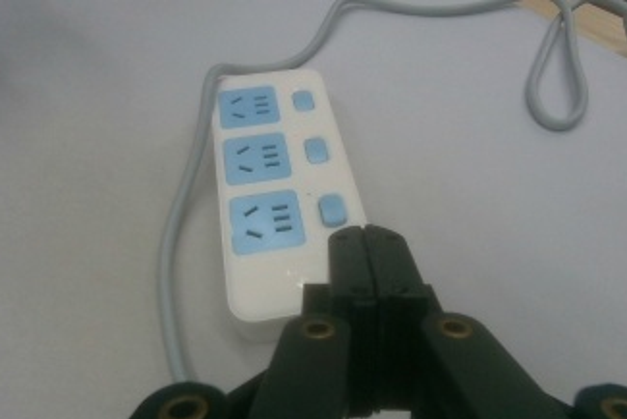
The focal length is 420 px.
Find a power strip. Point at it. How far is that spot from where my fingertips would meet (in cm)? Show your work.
Where the fingertips would meet: pixel (358, 263), depth ≈ 11.2 cm
Power strip: pixel (288, 188), depth ≈ 21.3 cm
Ahead = object depth - fingertip depth = 21.3 - 11.2 = 10.1 cm
Right of the fingertips ≈ -2.7 cm
Down from the fingertips ≈ -3.1 cm
Distance = √(ahead² + right² + down²) = √(10.1² + (-2.7)² + (-3.1)²) = 10.9 cm
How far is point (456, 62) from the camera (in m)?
0.318
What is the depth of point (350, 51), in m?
0.323
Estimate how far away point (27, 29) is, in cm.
33.3
